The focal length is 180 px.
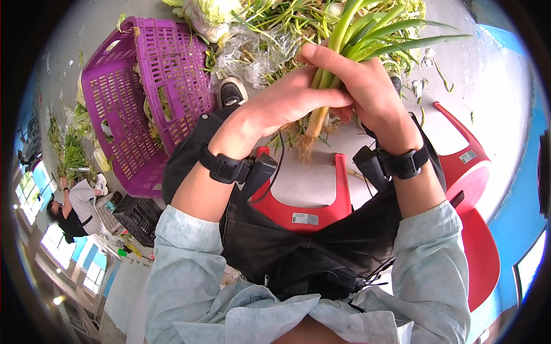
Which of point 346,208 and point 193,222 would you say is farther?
point 346,208

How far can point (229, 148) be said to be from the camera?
8.26 inches

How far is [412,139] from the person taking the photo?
0.16 meters

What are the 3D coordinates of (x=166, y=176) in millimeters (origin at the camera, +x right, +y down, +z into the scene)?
(-227, 1, 291)

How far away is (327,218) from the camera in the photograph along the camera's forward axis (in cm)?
50.3

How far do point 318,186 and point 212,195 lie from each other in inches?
30.89

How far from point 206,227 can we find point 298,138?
0.62 m

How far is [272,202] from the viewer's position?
54.7 cm

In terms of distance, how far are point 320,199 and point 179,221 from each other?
2.892ft

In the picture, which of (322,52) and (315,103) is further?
(315,103)

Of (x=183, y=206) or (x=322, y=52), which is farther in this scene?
(x=183, y=206)

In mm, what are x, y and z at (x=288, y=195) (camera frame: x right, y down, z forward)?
(35, 112, 974)

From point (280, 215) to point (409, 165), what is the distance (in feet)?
1.26

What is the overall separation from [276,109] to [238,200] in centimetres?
20.8

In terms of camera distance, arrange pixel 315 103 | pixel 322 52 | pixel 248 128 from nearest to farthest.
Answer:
pixel 322 52, pixel 315 103, pixel 248 128

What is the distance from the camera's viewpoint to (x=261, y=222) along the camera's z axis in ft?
1.21

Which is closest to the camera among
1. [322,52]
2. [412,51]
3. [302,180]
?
[322,52]

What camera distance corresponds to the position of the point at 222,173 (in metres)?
0.22

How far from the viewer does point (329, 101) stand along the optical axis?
0.580 feet

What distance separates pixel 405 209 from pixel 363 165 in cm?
11.4

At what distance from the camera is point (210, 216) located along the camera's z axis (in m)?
0.24

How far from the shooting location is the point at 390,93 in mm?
148

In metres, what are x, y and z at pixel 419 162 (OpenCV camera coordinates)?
(0.170, -0.016, 0.171)
